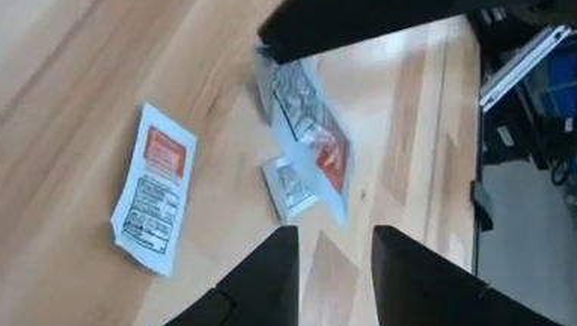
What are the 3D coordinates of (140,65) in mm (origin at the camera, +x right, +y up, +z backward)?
(-61, 40, -203)

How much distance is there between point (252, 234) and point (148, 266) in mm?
62

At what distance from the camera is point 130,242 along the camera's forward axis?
181mm

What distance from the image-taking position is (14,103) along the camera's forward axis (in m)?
0.159

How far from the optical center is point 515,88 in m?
0.703

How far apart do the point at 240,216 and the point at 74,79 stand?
95 millimetres

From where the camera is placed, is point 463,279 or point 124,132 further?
point 124,132

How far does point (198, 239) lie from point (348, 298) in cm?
12.1

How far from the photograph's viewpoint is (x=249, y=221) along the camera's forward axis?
23.6 centimetres

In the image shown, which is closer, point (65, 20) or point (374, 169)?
point (65, 20)

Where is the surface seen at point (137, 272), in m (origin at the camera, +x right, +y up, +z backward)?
(-0.056, -0.041, -0.183)

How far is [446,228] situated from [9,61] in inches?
14.67

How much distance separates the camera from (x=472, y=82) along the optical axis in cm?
59.0

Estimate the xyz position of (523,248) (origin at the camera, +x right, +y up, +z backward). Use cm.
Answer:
(169.3, -61.4, -347.7)

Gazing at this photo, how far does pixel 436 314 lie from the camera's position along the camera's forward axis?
2.77 inches

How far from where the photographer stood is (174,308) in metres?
0.192

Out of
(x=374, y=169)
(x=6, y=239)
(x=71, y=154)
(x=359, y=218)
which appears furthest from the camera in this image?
(x=374, y=169)

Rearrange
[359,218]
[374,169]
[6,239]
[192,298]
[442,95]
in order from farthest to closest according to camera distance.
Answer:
[442,95] > [374,169] > [359,218] > [192,298] > [6,239]

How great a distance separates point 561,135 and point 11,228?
0.808 meters

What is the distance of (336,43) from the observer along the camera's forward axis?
0.105 m

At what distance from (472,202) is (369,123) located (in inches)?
8.18

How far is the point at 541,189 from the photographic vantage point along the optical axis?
427.8 cm

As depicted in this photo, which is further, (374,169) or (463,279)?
(374,169)
